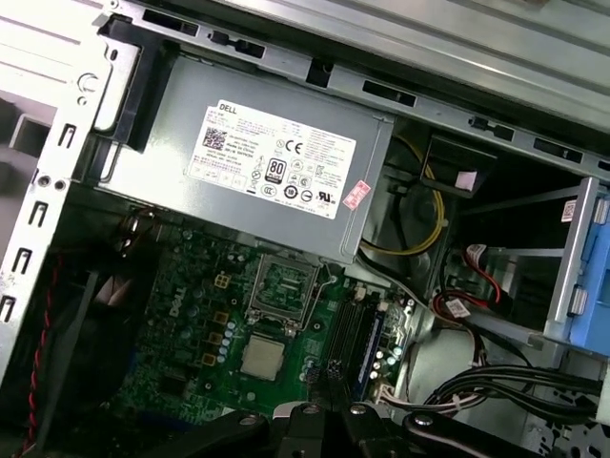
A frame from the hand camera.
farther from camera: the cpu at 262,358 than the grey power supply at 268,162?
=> Yes
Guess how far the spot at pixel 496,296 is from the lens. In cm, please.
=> 26.4cm
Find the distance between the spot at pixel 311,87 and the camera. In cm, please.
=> 18.9cm
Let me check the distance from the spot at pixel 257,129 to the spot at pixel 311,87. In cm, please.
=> 3.4cm
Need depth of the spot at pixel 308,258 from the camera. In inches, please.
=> 13.0in
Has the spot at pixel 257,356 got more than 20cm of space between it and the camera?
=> Yes
